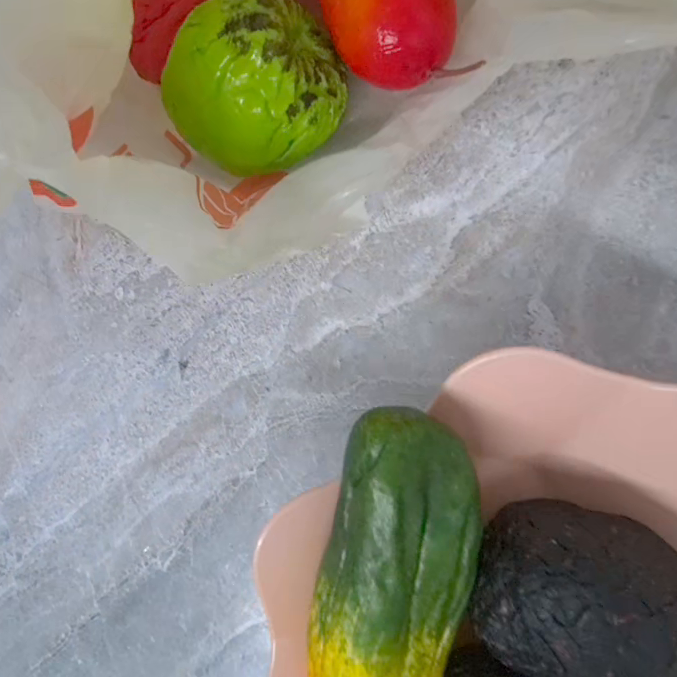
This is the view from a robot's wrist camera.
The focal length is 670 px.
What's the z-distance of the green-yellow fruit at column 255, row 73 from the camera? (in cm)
around 24.6 cm

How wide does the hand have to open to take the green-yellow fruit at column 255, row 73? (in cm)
around 6.8 cm

